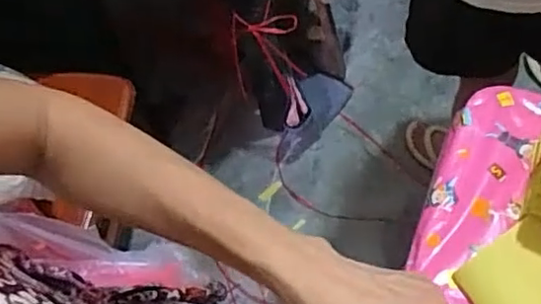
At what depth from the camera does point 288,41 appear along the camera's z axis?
161.5cm

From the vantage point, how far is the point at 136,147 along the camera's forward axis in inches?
16.39

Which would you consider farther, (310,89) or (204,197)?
(310,89)

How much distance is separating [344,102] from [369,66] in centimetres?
13.6

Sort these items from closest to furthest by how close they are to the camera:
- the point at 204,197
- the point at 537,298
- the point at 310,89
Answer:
the point at 204,197 → the point at 537,298 → the point at 310,89

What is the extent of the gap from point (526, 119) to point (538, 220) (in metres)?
0.153

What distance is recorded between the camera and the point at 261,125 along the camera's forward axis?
5.430ft

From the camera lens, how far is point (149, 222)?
1.374 ft

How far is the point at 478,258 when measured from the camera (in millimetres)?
661

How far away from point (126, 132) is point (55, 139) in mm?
44

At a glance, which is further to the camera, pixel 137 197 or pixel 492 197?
pixel 492 197

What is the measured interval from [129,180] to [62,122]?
57 millimetres

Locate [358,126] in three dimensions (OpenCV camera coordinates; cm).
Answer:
(23.4, -6.6, 159.6)

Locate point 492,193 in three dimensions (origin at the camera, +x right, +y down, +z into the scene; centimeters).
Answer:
(26.2, 5.0, 70.5)

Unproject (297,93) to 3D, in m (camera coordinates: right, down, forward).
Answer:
(0.069, -0.143, 1.493)

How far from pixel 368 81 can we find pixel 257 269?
1.352 metres

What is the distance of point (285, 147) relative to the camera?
1621mm

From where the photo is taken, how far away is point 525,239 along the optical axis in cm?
64.9

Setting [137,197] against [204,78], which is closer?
[137,197]

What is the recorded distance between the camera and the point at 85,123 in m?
0.419

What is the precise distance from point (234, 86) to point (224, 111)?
7.4 centimetres

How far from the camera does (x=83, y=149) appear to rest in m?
0.411

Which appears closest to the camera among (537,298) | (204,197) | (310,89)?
(204,197)
